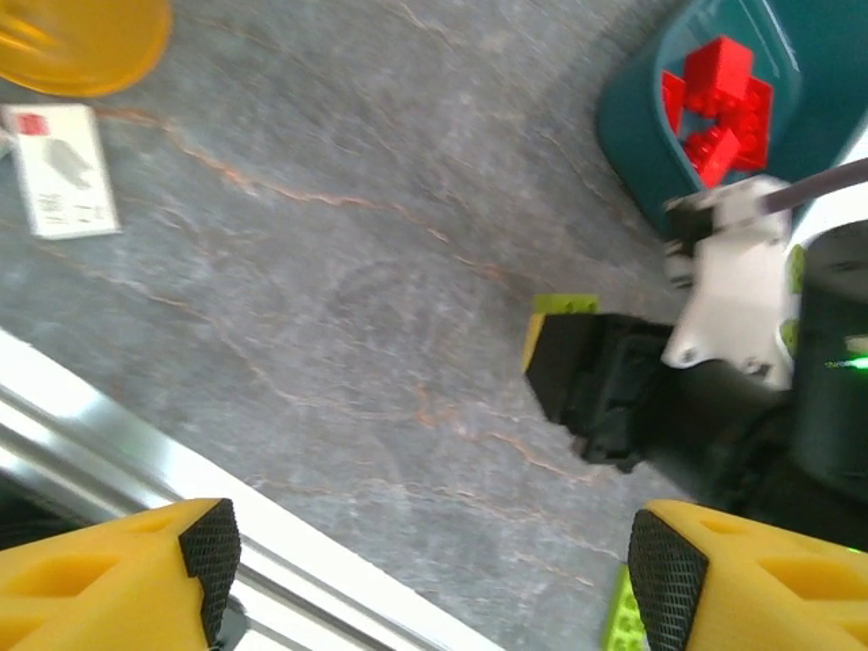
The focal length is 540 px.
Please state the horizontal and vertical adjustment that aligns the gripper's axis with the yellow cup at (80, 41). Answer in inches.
Left: 5.3 inches, up: 3.2 inches.
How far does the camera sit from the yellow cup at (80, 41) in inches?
7.8 inches.
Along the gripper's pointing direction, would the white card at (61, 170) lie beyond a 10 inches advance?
No.
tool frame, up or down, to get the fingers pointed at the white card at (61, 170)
Up.
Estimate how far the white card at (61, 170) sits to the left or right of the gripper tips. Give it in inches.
Left: 6.4 inches.
